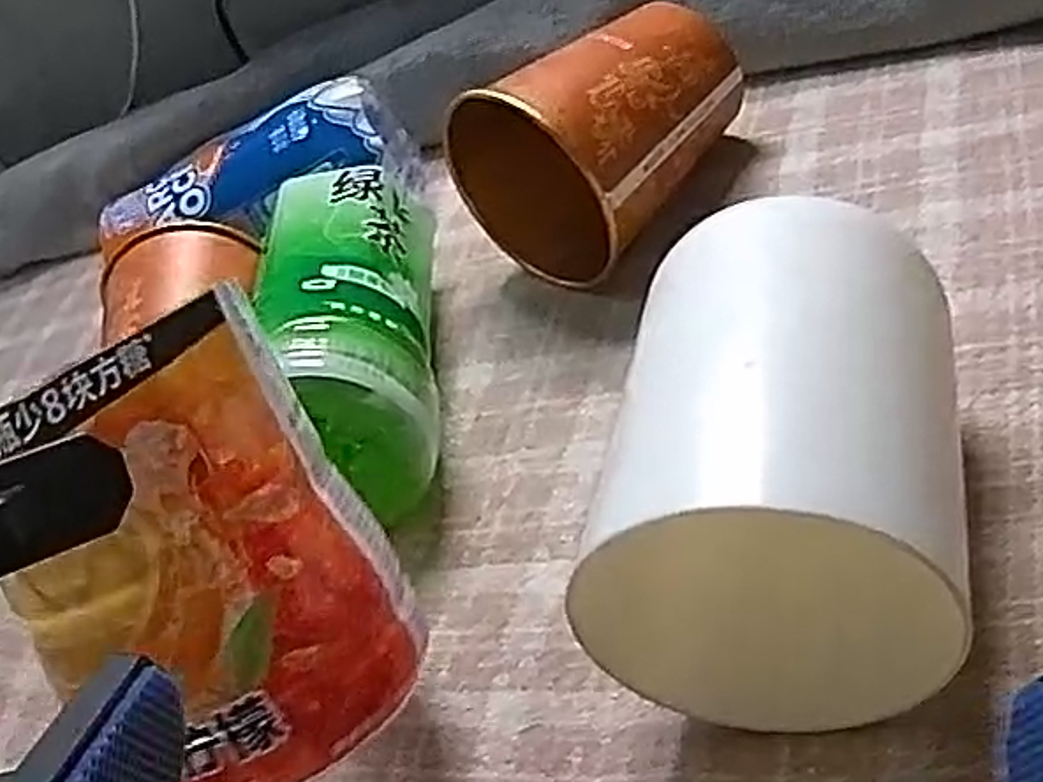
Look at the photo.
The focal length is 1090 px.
Q: If x were measured rightward from the left edge, which of the white cup and the image centre would have the higher x, the object or the centre?
A: the object
Q: If you slide a sheet of paper up over the printed photo from its bottom edge, which of the orange can located at (162,268) or the white cup gets hidden first?
A: the white cup
Q: To get the green can located at (349,243) out of the picture by the longest sideways route, do I slide it right or left?
A: right
Q: Nudge the green can located at (349,243) a little leftward in the picture: are the white cup and the green can located at (349,243) then further apart or closer together?
A: further apart
Q: If the picture were mirrored top-to-bottom, would the green can located at (349,243) then sit nearer the bottom edge than the white cup?
A: yes
